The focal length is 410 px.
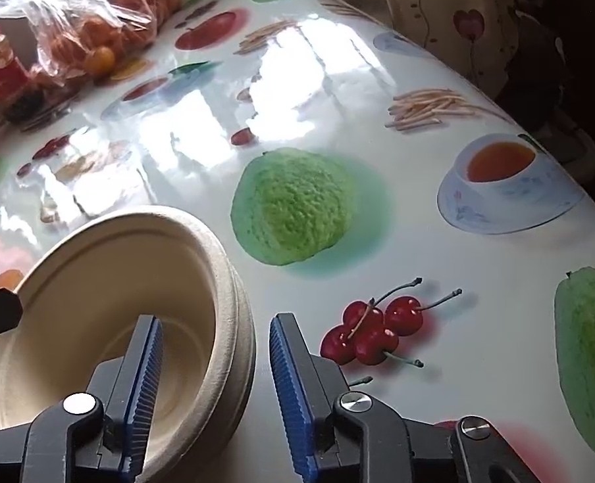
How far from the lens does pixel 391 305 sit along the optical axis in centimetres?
18.2

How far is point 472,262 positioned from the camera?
18.2cm

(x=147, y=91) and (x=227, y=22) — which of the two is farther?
(x=227, y=22)

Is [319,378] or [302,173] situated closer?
[319,378]

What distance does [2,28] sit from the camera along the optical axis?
53.4 centimetres

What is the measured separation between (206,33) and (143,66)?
0.279ft

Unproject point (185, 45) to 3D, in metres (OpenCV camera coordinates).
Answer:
(-0.124, -0.232, 0.422)

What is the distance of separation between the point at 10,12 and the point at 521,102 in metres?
0.780

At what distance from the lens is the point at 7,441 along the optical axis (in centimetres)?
6.0

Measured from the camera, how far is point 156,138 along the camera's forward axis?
311mm

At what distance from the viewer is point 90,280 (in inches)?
6.86

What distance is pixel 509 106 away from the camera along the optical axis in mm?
568

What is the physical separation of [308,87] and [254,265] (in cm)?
15.7

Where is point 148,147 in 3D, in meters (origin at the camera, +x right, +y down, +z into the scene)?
(-0.119, -0.077, 0.306)

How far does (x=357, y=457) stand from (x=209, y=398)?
5.2 cm

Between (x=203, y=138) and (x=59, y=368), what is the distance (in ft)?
0.647

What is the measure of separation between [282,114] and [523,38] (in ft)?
1.628

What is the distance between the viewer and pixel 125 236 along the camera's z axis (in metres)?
0.168

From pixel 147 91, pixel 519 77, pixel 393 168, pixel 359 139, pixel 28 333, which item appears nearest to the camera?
pixel 28 333

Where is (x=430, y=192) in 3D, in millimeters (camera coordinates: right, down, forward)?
(73, -26, 212)

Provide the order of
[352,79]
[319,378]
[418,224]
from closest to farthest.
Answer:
[319,378], [418,224], [352,79]

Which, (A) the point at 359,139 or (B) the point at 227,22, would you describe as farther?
(B) the point at 227,22

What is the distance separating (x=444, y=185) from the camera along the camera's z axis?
211 millimetres
